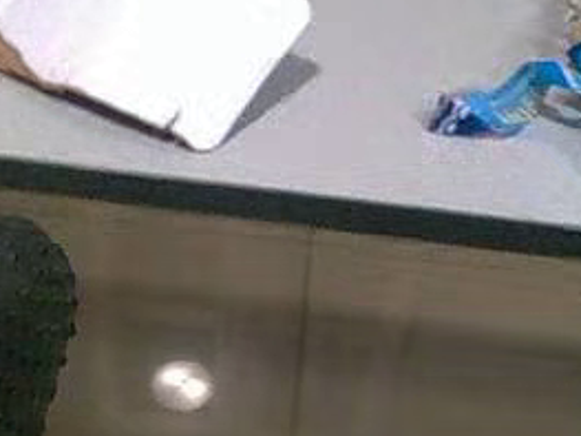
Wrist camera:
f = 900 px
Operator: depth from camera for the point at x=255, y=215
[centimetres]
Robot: 36.0 centimetres
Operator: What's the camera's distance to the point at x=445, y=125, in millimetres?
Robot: 398 millimetres
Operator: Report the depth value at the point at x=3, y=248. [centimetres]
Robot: 9.1 centimetres
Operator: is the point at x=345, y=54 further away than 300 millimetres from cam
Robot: yep
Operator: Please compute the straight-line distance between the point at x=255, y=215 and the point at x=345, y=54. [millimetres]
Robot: 126 millimetres
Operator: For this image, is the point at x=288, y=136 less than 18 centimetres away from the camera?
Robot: nope
